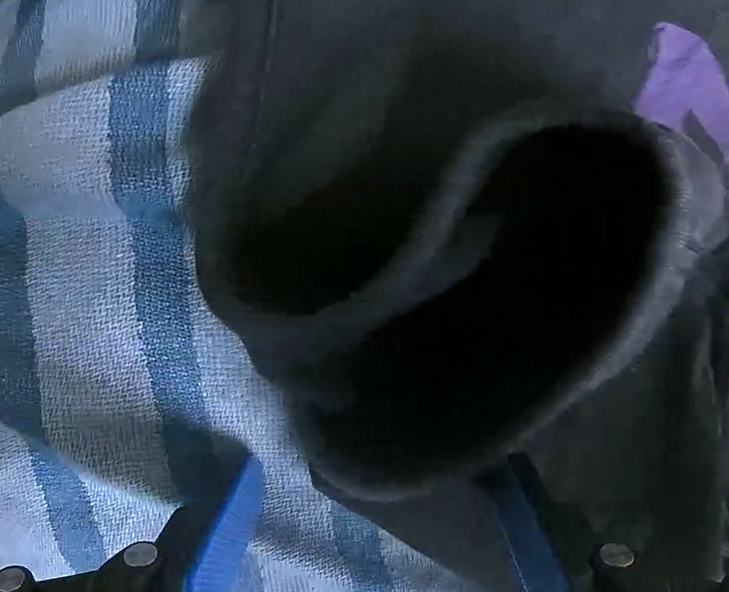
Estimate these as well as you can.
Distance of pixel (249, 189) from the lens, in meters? 0.113 meters
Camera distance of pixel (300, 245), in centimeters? 11.5 centimeters
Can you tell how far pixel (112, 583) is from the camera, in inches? 2.4 inches
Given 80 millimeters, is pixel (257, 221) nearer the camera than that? nope
